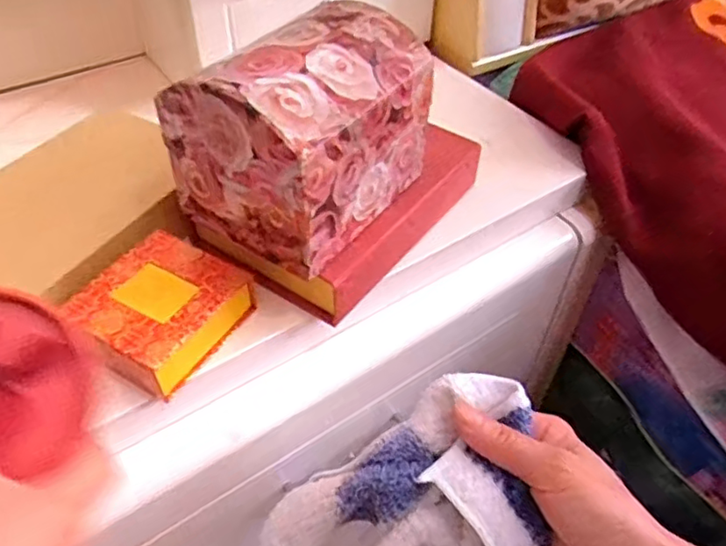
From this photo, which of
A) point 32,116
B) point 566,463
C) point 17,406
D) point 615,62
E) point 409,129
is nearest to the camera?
point 17,406

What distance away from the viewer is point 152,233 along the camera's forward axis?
370mm

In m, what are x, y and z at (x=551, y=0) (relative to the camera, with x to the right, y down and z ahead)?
(0.183, -0.266, 0.592)

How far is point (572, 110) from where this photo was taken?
19.05 inches

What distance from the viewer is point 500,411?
0.308m

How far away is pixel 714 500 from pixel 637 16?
1.521 ft

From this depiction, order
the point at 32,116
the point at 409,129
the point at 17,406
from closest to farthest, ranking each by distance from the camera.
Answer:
the point at 17,406 → the point at 409,129 → the point at 32,116

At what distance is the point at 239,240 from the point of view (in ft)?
1.133

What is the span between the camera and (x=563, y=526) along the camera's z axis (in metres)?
0.282

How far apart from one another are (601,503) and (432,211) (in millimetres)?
196

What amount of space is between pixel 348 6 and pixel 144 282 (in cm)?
19.4

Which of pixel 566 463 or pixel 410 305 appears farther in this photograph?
pixel 410 305

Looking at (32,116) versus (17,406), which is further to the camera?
(32,116)

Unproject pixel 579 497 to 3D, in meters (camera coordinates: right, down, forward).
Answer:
(0.099, 0.102, 0.279)

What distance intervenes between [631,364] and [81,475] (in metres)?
0.481

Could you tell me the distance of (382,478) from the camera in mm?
307

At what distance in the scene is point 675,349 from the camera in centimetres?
47.1

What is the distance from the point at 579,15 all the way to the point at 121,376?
0.545m

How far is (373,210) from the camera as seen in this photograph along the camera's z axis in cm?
36.2

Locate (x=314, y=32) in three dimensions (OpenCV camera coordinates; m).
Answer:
(-0.026, -0.127, 0.322)

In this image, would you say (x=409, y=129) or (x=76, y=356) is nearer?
(x=76, y=356)

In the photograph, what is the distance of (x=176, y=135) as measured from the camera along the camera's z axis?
0.315 m

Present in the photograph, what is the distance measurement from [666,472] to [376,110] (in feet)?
1.498
